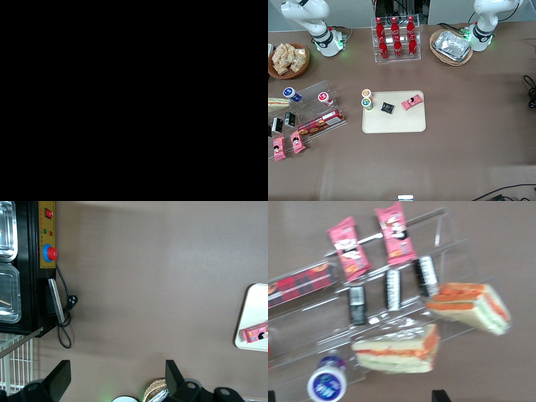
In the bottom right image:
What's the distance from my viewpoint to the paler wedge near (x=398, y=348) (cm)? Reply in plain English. The paler wedge near (x=398, y=348) has a depth from the camera of 40.4 centimetres.
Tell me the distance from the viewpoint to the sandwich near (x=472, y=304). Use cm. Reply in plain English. The z-distance from the camera to the sandwich near (x=472, y=304) is 39.1 centimetres.
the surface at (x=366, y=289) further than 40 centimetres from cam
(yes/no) Yes
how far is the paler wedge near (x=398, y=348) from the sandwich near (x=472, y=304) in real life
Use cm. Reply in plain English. The direct distance between the sandwich near (x=472, y=304) and the paler wedge near (x=398, y=348) works out to 12.7 centimetres.
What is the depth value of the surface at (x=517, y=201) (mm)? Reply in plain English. The distance from the camera to the surface at (x=517, y=201) is 651 millimetres.
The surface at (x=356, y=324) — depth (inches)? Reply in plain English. The z-distance from the camera to the surface at (x=356, y=324) is 18.8 inches.
